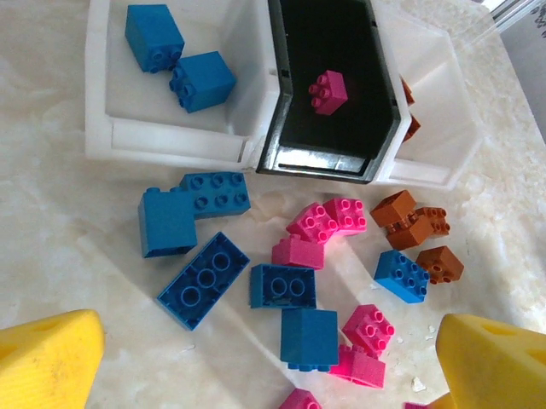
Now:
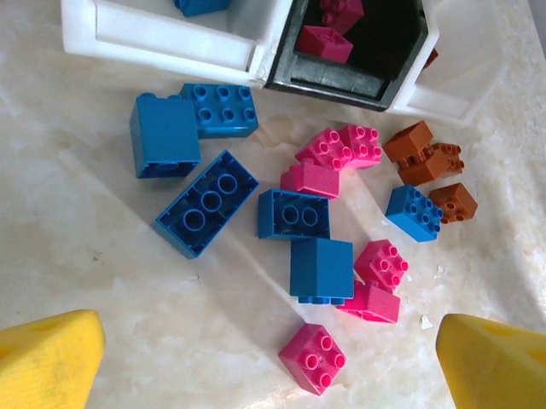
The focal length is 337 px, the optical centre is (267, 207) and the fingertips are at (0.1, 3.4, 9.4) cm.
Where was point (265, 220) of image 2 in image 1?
[256, 292]
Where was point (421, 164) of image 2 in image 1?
[406, 229]
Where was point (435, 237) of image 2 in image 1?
[423, 299]
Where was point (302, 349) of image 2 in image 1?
out of view
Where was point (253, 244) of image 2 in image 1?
[247, 312]
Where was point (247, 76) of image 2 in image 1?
[240, 165]
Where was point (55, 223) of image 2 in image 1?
[71, 302]
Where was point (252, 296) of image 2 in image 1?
[245, 362]
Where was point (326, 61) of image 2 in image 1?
[310, 148]
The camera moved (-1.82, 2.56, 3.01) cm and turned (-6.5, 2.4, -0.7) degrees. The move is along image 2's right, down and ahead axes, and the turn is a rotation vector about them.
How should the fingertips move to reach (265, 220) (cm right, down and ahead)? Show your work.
Same point in image 1: (256, 292)
Lens distortion: small
Corrected for the turn = (256, 292) rotated by (6.5, -2.4, 0.7) degrees = (241, 252)
Shift in y = 252 - 220 = 32 px
Pixels from centre = 252 - 207 = 45 px
Depth = (focal length * move down - pixels from centre * move ahead) / shift = (337 * 2.56 - 45 * 3.01) / 32 = (862.72 - 135.45) / 32 = 727.27 / 32 = 22.7 cm
Right of the camera = (x - centre x) * depth / focal length = (265 - 267) * 22.7 / 337 = -0.1 cm
Down from the camera = (y - centre y) * depth / focal length = (220 - 207) * 22.7 / 337 = 0.9 cm
Offset = (right, down, depth) - fingertips = (-0.1, 0.9, 22.7) - (0.1, 3.4, 9.4) = (-0.2, -2.5, 13.3) cm
Would closing now pinch that exact spot? no
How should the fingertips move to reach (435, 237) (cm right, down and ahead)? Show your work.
Same point in image 1: (423, 299)
Lens distortion: small
Corrected for the turn = (423, 299) rotated by (6.5, -2.4, 0.7) degrees = (402, 259)
Shift in x = 402 - 435 = -33 px
Pixels from centre = 402 - 267 = 135 px
Depth = (focal length * move right - pixels from centre * move ahead) / shift = (337 * (-1.82) - 135 * 3.01) / (-33) = (-613.34 - 406.35) / (-33) = -1019.69 / (-33) = 30.9 cm
Right of the camera ~ 15.6 cm
Down from the camera ~ 2.8 cm
Offset = (right, down, depth) - fingertips = (15.6, 2.8, 30.9) - (0.1, 3.4, 9.4) = (15.5, -0.6, 21.5) cm
Would closing now pinch that exact spot? no
